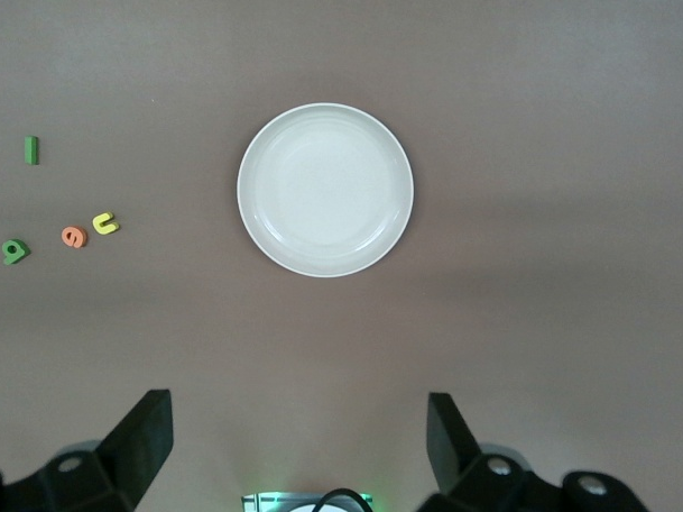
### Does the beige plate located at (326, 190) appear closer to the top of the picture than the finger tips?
Yes

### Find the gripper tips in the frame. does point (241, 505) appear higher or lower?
Lower

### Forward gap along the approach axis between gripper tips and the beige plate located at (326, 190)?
Approximately 35.6 cm

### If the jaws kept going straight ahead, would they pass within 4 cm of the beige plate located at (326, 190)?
No

